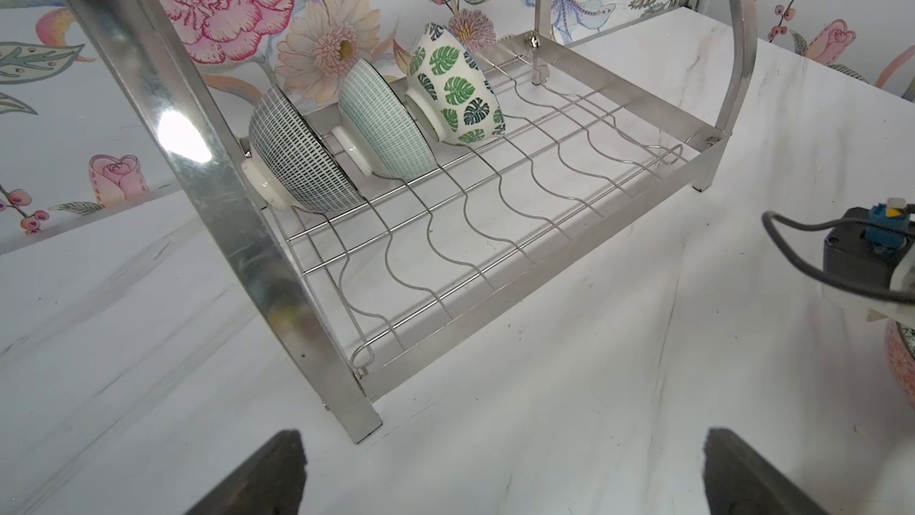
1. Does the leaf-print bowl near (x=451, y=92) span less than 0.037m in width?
no
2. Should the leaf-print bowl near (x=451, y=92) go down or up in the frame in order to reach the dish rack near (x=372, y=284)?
down
